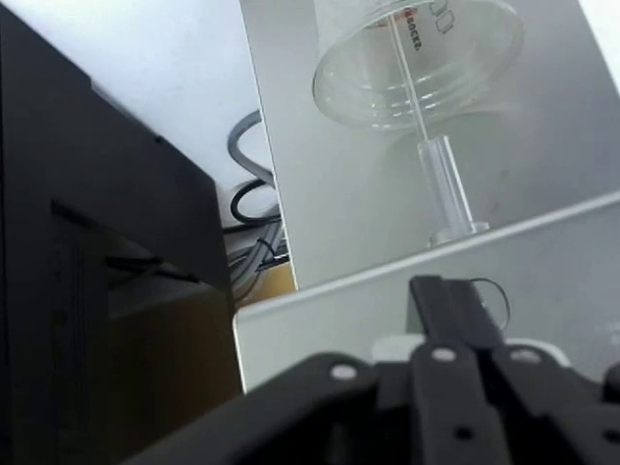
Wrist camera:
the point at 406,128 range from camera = 14.4 in
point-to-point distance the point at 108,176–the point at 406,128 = 9.6 in
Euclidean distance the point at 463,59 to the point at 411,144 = 2.0 in
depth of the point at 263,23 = 17.2 in
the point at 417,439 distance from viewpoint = 3.8 in
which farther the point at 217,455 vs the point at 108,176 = The point at 108,176
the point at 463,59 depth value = 14.2 in
